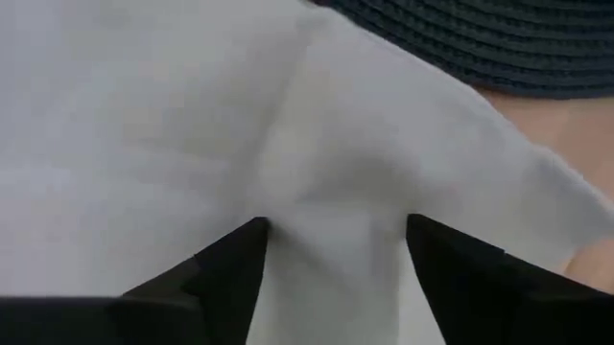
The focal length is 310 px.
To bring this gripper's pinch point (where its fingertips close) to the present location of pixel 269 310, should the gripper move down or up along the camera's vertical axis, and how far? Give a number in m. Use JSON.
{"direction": "down", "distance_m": 0.035}

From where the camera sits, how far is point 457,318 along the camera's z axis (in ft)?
0.25

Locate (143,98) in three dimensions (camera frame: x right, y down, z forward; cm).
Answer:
(-5.5, -2.5, 10.1)

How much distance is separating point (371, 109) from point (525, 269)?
6.7cm

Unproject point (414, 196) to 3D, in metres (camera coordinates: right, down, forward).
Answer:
(0.041, 0.008, 0.121)

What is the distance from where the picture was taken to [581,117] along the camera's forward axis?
126mm

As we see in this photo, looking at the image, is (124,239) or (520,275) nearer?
(520,275)

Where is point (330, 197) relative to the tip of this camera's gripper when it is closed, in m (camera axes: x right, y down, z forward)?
(-0.002, -0.011, 0.006)

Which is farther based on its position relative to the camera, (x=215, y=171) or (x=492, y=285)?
(x=215, y=171)

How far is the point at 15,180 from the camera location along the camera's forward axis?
0.10 meters

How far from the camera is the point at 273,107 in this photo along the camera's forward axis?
0.353ft

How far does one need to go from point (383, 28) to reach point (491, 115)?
0.05 m

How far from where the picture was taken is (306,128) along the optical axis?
4.33 inches

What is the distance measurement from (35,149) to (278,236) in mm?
86

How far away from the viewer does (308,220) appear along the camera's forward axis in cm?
11.6

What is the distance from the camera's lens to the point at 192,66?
0.10 m

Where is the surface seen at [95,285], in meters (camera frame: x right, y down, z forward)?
(-0.080, 0.041, 0.115)

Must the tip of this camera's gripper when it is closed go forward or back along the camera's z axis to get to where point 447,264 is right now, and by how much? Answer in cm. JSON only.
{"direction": "back", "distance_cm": 3.0}

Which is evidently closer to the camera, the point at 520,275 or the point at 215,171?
the point at 520,275

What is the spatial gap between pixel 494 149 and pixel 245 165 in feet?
0.32

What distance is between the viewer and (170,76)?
101mm

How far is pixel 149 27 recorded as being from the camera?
3.80 inches

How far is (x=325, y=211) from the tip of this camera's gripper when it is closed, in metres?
0.01

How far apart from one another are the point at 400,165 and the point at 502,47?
0.181 ft
